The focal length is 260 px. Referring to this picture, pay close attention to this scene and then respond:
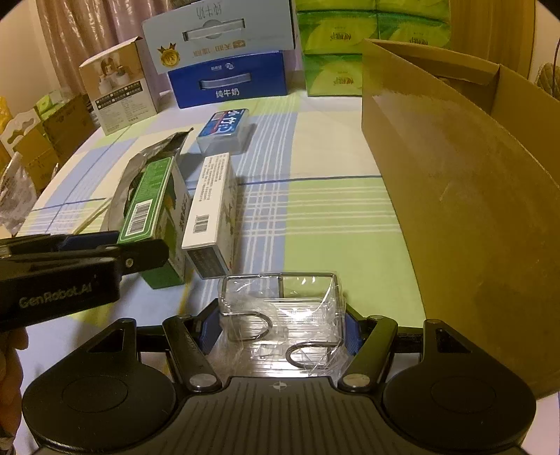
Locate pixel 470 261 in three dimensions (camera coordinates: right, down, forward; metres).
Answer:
(0.087, 0.009, 0.097)

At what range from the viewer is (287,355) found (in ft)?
0.389

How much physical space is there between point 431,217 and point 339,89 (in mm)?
354

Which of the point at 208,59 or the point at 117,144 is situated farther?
the point at 117,144

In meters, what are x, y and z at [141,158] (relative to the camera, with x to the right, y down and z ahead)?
(-0.141, -0.086, 0.233)

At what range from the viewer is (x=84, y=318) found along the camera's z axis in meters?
0.180

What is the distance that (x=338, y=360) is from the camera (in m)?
0.116

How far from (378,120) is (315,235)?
134 mm

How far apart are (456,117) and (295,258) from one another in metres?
0.147

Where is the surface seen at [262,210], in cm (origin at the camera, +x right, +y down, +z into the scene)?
(-1.5, -2.9, 23.9)

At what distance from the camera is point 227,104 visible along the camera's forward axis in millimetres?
433

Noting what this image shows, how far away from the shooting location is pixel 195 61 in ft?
1.240

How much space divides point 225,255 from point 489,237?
16.4cm

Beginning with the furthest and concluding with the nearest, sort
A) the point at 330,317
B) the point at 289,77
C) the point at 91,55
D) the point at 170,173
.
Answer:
the point at 91,55
the point at 289,77
the point at 170,173
the point at 330,317

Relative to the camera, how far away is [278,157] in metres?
0.293

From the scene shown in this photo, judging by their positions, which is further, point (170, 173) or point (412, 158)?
point (170, 173)

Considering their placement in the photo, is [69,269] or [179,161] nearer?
[69,269]

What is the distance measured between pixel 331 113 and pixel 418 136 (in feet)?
0.824

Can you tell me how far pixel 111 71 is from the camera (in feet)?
1.164

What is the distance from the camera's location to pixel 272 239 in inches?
8.48

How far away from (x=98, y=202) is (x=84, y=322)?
18.5 centimetres

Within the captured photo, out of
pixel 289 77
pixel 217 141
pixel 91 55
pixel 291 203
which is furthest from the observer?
pixel 91 55

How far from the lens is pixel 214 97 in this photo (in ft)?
1.435
